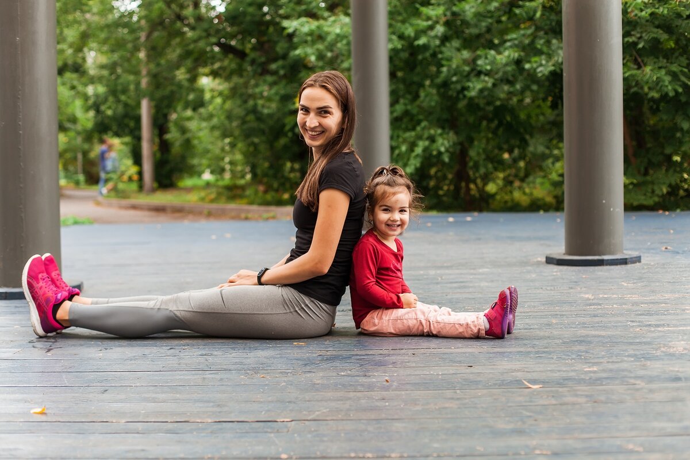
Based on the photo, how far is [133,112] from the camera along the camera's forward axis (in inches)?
1123

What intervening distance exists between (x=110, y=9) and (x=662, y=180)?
11689 millimetres

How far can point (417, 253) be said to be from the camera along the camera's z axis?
24.5ft

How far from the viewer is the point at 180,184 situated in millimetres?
30969

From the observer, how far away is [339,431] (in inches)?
94.4

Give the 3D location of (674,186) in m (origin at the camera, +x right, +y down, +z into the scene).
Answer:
(4.75, -0.63, 11.86)

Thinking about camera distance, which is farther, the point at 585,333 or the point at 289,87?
the point at 289,87

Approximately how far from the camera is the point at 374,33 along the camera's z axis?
8.41 m

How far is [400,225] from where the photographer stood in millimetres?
3689

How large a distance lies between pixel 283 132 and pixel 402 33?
15.5ft

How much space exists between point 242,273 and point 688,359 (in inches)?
75.0

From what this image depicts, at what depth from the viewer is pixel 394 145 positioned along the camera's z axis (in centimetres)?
1349

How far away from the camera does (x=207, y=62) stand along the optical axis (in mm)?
16953

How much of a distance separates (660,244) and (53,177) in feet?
17.1

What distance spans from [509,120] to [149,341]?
422 inches

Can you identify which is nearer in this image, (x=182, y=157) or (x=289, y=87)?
(x=289, y=87)

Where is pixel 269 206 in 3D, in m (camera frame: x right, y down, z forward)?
(-1.52, -0.47, 16.58)

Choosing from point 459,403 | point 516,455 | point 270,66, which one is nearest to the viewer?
point 516,455

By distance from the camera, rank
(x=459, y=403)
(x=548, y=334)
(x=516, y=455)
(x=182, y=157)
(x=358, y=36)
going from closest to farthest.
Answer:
1. (x=516, y=455)
2. (x=459, y=403)
3. (x=548, y=334)
4. (x=358, y=36)
5. (x=182, y=157)

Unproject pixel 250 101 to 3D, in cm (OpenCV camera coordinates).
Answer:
(-185, -252, 1614)

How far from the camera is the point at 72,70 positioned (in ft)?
92.2

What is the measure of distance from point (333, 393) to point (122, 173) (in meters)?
25.1

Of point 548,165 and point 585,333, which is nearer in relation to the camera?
point 585,333
